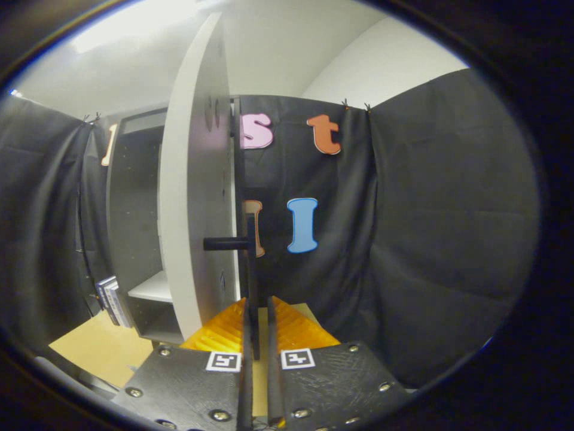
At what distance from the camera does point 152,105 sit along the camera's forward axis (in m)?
0.76

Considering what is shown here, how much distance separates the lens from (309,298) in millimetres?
1021

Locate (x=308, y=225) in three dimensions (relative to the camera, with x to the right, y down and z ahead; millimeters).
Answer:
(106, 55, 966)

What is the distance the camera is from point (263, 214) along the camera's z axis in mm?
897

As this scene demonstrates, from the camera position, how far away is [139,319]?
407mm

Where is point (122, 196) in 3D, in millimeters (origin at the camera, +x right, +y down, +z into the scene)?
(-481, -74, 427)

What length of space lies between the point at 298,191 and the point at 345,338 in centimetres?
123.0

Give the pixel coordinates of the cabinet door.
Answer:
[197,197]

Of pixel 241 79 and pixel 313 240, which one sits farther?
pixel 241 79

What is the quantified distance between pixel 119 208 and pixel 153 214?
0.752 feet

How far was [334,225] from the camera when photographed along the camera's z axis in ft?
3.33

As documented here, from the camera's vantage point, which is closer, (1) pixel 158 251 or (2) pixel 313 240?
(1) pixel 158 251

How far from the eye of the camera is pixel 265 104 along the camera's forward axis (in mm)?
850

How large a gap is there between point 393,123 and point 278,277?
1140 mm

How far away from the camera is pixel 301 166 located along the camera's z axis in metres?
0.93

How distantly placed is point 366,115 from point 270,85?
1.61 meters

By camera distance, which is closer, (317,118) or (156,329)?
(156,329)

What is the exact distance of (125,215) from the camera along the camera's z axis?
0.45m

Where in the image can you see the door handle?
[250, 263]
